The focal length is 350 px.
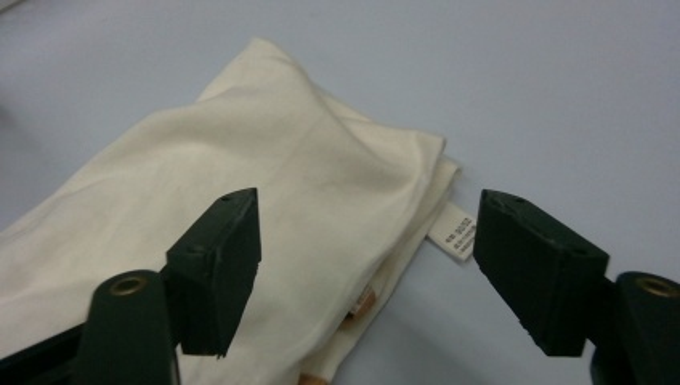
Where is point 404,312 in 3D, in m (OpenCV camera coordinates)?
(0.026, 0.047, 0.136)

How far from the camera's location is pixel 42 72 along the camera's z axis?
22.7 cm

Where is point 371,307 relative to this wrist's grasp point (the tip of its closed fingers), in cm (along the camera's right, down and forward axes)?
(0.4, 3.8, 2.3)

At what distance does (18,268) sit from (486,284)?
19.9 centimetres

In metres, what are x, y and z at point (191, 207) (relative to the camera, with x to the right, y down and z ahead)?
(-0.069, 0.007, 0.163)

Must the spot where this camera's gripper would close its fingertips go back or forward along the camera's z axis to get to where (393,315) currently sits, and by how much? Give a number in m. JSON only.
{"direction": "forward", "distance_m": 0.024}

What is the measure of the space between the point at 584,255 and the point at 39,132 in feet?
0.858

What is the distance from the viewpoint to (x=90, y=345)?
5.0cm

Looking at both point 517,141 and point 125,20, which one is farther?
point 125,20

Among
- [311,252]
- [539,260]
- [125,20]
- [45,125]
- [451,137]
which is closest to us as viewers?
[539,260]

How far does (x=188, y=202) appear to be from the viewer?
165 mm

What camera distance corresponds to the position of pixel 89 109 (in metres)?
0.205

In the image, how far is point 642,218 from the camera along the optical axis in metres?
0.147

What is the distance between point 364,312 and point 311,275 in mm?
28

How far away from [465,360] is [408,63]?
0.156 metres

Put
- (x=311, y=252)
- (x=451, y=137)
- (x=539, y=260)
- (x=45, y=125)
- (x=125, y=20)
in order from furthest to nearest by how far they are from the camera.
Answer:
(x=125, y=20) > (x=45, y=125) > (x=451, y=137) > (x=311, y=252) > (x=539, y=260)

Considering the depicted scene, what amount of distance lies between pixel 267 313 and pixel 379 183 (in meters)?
0.075

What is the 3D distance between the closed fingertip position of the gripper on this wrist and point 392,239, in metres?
0.039

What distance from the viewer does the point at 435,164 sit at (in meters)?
0.163

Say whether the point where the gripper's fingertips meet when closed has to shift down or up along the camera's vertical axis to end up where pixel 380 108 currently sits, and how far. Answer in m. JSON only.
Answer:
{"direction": "up", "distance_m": 0.052}

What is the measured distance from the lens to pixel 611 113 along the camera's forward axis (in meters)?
0.174

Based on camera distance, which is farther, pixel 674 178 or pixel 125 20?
pixel 125 20

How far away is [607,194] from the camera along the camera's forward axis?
0.503 ft

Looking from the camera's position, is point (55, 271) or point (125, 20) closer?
point (55, 271)

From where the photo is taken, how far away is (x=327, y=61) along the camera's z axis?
0.209m

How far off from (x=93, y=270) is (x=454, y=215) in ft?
0.518

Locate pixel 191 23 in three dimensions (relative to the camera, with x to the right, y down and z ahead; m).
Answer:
(-0.102, -0.117, 0.240)
